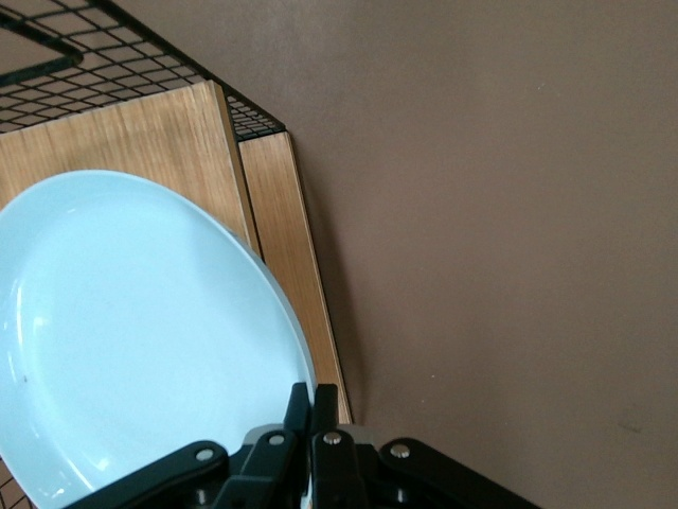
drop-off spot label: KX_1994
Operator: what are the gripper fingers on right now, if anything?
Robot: the rim of the blue plate
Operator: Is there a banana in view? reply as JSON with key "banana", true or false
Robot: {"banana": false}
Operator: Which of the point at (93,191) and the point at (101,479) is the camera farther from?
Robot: The point at (101,479)
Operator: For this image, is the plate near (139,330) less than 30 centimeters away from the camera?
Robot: Yes
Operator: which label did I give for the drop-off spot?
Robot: KX_1994
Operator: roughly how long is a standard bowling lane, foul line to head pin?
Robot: 60 feet (about 18.3 m)
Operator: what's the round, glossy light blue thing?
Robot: a plate
